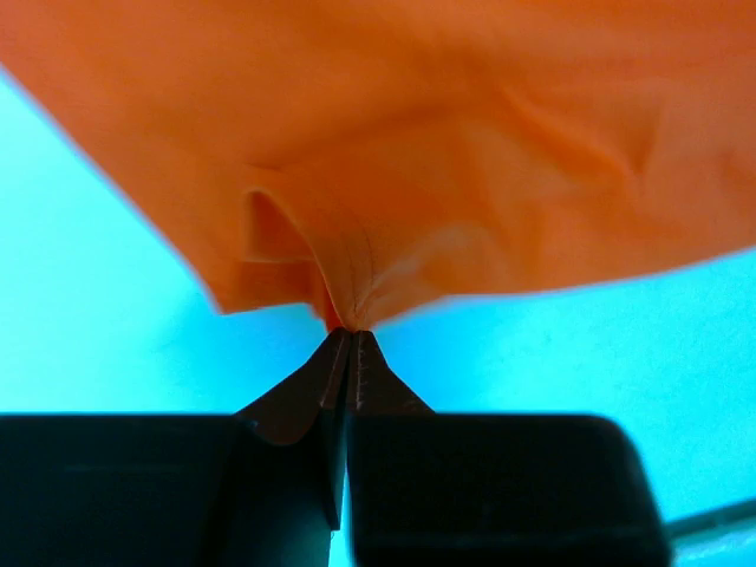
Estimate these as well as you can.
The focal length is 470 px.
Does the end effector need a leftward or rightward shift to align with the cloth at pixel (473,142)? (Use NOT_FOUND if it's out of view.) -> Right.
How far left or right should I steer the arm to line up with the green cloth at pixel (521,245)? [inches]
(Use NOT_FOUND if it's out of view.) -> NOT_FOUND
